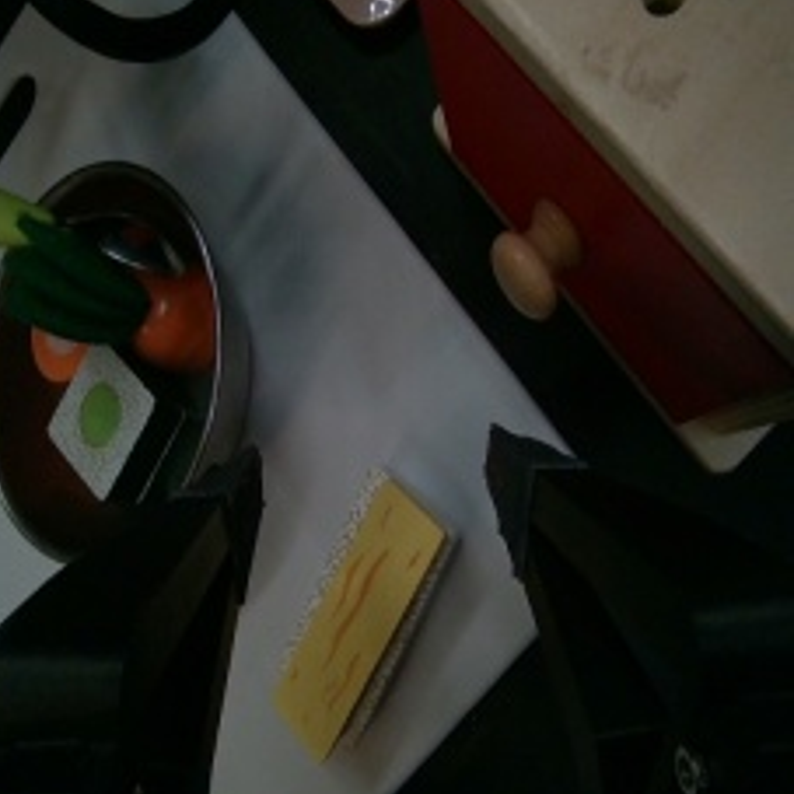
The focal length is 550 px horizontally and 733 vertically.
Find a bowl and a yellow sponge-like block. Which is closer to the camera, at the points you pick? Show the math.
Bowl: pixel (50, 501), depth ≈ 22.2 cm
Yellow sponge-like block: pixel (386, 564), depth ≈ 18.5 cm
Depths: 18.5 < 22.2
Answer: yellow sponge-like block
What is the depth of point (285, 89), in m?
0.249
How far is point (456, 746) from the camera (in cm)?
19.9
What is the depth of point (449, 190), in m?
0.222
